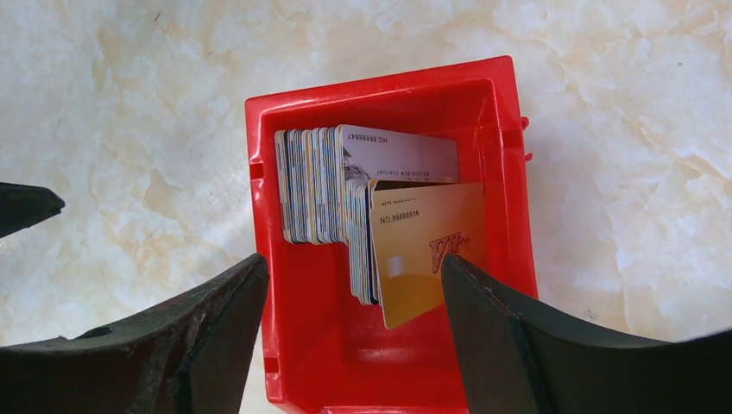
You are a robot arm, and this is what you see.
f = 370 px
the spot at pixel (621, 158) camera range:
208 mm
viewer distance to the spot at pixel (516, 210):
147 mm
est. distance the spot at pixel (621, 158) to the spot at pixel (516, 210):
108 mm
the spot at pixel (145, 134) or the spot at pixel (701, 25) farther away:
The spot at pixel (145, 134)
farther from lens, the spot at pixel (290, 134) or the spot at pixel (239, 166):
The spot at pixel (239, 166)
